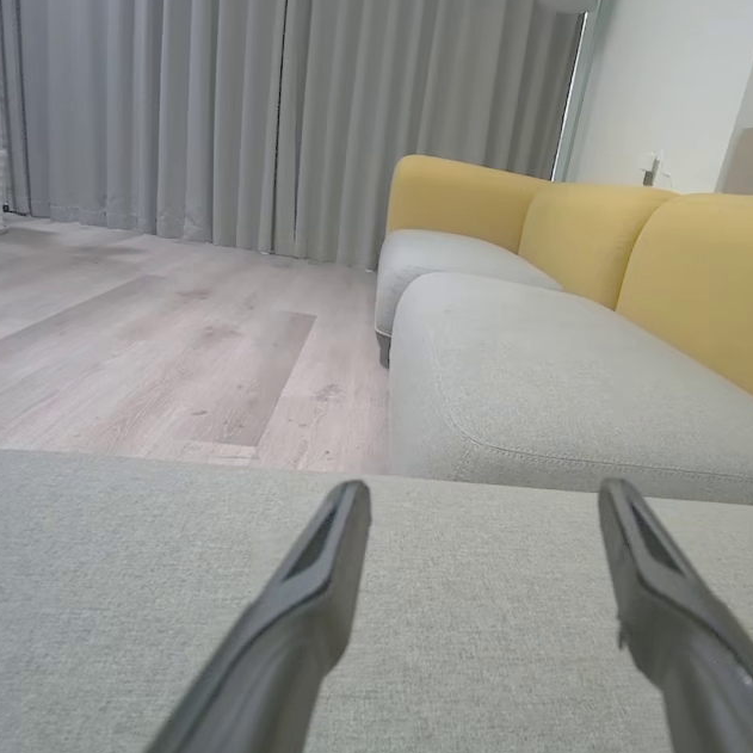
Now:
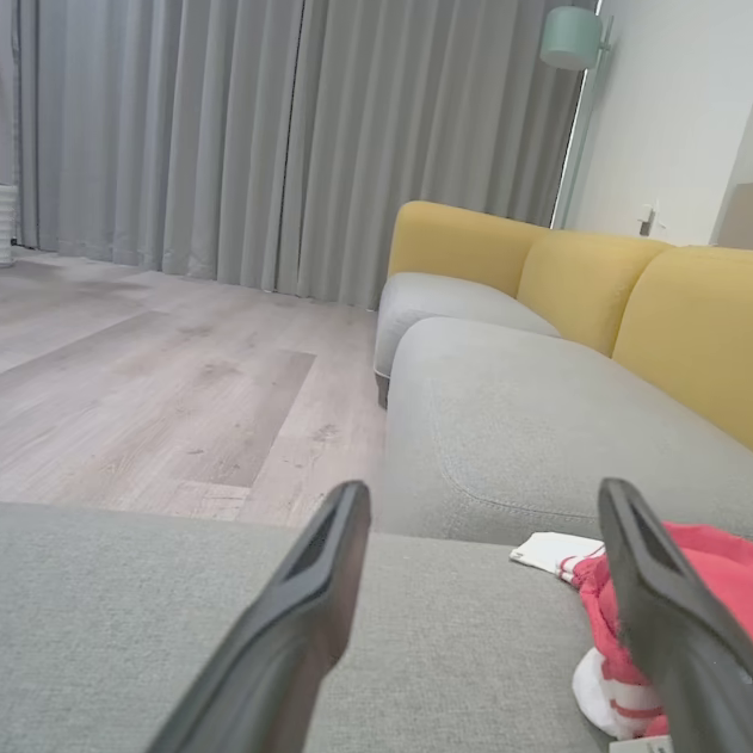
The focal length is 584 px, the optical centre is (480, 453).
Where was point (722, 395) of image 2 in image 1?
[727, 344]
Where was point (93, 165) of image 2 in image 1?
[82, 126]
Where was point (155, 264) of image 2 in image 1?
[149, 227]
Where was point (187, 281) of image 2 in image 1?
[183, 244]
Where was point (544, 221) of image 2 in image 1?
[545, 173]
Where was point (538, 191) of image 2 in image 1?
[539, 141]
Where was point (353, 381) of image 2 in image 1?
[354, 341]
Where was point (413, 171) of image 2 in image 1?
[409, 125]
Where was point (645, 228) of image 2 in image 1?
[648, 177]
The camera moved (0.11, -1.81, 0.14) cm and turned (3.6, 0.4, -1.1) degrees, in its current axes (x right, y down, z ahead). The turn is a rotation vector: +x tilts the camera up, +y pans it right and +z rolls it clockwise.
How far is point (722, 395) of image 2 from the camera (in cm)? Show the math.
Same point in image 1: (727, 344)
Lens distortion: small
Without the rotation = (727, 344) rotated by (-3.6, -0.4, 1.1) degrees = (722, 386)
Shift in y = 386 - 395 = -9 px, too small to triangulate
Depth: about 112.4 cm
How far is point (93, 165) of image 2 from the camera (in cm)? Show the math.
Same point in image 1: (82, 126)
Lens distortion: too large to triangulate
Depth: about 299.3 cm
